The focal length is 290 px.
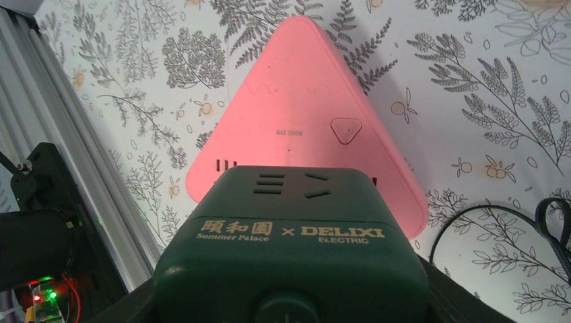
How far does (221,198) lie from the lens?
0.082 m

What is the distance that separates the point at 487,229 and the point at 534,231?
0.83 inches

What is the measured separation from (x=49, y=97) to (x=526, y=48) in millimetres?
415

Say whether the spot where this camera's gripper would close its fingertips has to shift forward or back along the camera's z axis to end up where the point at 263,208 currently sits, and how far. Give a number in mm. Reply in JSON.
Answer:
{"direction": "back", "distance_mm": 18}

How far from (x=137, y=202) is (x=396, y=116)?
0.223m

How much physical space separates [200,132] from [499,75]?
204 millimetres

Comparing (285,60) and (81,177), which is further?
(81,177)

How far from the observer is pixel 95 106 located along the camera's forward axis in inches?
11.12

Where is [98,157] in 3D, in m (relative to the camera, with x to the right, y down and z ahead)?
(-0.182, -0.007, 0.277)

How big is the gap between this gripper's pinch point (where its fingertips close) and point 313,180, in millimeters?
29

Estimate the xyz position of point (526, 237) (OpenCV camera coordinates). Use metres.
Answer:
(0.127, 0.039, 0.152)

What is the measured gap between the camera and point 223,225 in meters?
0.068

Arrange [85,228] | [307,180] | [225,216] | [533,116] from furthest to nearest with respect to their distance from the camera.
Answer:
[85,228] > [533,116] > [307,180] > [225,216]

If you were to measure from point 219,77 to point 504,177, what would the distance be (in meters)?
0.202

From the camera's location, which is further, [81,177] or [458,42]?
[81,177]

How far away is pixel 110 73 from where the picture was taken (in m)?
0.277

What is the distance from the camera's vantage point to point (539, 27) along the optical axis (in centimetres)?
15.5

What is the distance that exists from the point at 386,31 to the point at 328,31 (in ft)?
0.124

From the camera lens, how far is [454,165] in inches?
6.53

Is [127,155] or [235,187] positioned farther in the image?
[127,155]

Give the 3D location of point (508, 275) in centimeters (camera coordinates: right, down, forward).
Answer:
(11.9, 6.0, 15.4)

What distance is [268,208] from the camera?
7.6 cm

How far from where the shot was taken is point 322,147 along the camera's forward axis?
15.9 centimetres

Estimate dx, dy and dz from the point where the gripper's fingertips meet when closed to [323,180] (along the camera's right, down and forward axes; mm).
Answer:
(10, -28, 1)

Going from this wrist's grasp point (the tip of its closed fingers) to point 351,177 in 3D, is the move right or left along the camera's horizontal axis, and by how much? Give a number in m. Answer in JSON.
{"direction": "right", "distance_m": 0.021}

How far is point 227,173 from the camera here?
102mm

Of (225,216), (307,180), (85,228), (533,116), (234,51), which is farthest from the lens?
(85,228)
